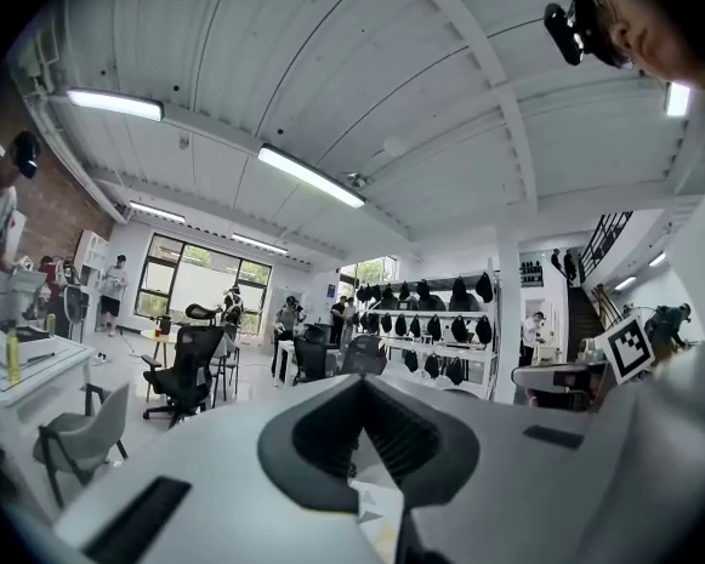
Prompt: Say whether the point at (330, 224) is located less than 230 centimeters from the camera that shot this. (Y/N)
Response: N

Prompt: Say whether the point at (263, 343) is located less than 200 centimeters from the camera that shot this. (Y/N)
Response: N

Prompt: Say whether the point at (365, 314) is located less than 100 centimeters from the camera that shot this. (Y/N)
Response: N

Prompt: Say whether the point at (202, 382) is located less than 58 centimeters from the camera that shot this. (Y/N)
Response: N

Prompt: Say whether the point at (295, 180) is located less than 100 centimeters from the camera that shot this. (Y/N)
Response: N

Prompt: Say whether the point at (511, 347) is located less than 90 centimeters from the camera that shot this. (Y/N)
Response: N

